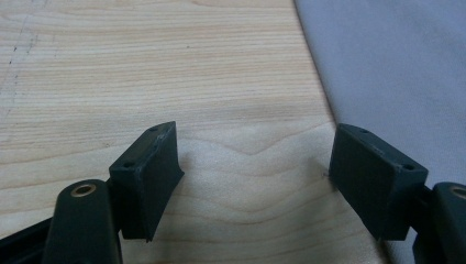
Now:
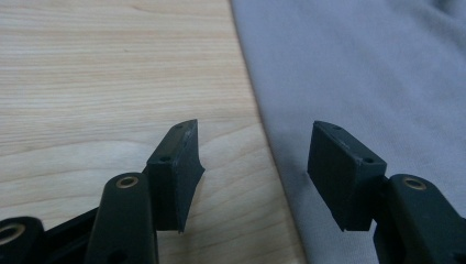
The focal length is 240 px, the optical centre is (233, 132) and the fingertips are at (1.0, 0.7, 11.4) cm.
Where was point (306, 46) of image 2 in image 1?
[379, 37]
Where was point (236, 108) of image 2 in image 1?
[305, 105]
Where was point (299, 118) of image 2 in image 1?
[376, 116]
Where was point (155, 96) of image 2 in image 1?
[220, 93]
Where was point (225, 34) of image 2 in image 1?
[289, 26]
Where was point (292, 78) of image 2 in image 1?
[365, 72]
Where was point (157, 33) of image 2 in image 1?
[218, 28]
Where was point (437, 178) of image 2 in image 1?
out of view
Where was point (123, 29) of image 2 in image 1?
[184, 24]
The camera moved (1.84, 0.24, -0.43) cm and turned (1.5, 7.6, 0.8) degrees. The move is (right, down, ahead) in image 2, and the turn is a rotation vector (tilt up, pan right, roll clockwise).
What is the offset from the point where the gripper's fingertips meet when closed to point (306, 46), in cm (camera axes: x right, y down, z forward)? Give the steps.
Match in image 1: (379, 37)
Lens distortion: small
Without the rotation = (379, 37) rotated by (-1.5, -7.6, -0.8) degrees = (336, 49)
Shift in x = 336 - 306 = 30 px
Pixels from centre = 336 - 233 = 103 px
Depth = (focal length · move right - pixels from centre · move ahead) / shift = (240 · 1.84 - 103 · (-0.43)) / 30 = (441.6 - (-44.29)) / 30 = 485.89 / 30 = 16.2 cm
Right of the camera = (x - centre x) · depth / focal length = (306 - 233) · 16.2 / 240 = 4.9 cm
Down from the camera = (y - centre y) · depth / focal length = (46 - 132) · 16.2 / 240 = -5.8 cm
From the fingertips = (right, down, depth) - fingertips = (4.9, -5.8, 16.2) - (1.0, 0.7, 11.4) = (3.9, -6.5, 4.8) cm
Between the fingers? no
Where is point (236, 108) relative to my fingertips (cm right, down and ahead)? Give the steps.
Match in image 1: (305, 105)
Lens distortion: small
Without the rotation = (305, 105) rotated by (-1.5, -7.6, -0.8) degrees = (271, 111)
Shift in x = 271 - 236 = 35 px
Pixels from centre = 271 - 233 = 38 px
Depth = (focal length · move right - pixels from centre · move ahead) / shift = (240 · 1.84 - 38 · (-0.43)) / 35 = (441.6 - (-16.34)) / 35 = 457.94 / 35 = 13.1 cm
Right of the camera = (x - centre x) · depth / focal length = (236 - 233) · 13.1 / 240 = 0.2 cm
Down from the camera = (y - centre y) · depth / focal length = (108 - 132) · 13.1 / 240 = -1.3 cm
From the fingertips = (right, down, depth) - fingertips = (0.2, -1.3, 13.1) - (1.0, 0.7, 11.4) = (-0.8, -2.0, 1.7) cm
Between the fingers? no
